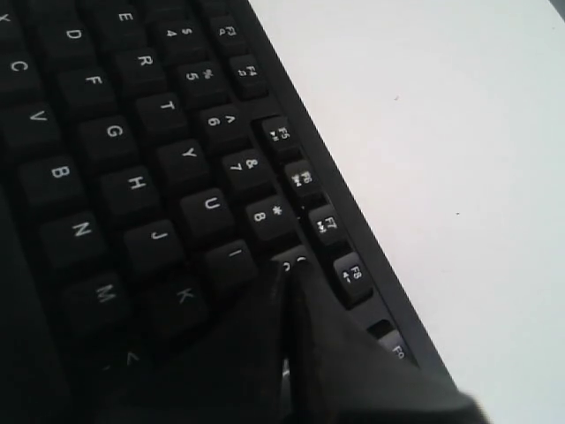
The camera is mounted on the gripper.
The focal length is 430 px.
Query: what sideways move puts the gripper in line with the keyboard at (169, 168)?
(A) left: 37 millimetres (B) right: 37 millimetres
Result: (A)
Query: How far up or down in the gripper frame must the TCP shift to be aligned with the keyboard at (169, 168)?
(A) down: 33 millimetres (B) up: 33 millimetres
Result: (B)
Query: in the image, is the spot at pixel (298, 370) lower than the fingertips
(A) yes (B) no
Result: (A)
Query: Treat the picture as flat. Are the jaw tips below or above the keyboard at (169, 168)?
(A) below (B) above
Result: (A)
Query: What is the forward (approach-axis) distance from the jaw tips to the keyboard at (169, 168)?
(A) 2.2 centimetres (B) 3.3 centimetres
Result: (B)
